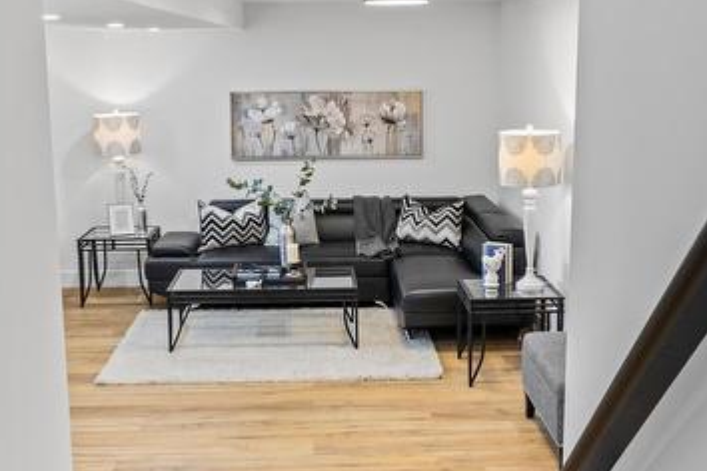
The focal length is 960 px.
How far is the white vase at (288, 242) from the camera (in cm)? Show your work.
Edges: (286, 222), (289, 267)
Actual size ≈ 32.1 cm
Size in the image = sqrt((289 - 286)^2 + (267 - 222)^2) = 45 px
Distance = focal length * actual size / size in the image = 960 * 32.1 / 45 = 684.8 cm
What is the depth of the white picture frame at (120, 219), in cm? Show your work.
Edges: (122, 203), (122, 235)
Actual size ≈ 26.1 cm
Size in the image = 235 - 203 = 32 px
Distance = focal length * actual size / size in the image = 960 * 26.1 / 32 = 783.0 cm
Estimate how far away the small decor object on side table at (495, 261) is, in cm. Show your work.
Edges: (497, 241), (497, 288)
Actual size ≈ 29.2 cm
Size in the image = 288 - 241 = 47 px
Distance = focal length * actual size / size in the image = 960 * 29.2 / 47 = 596.4 cm
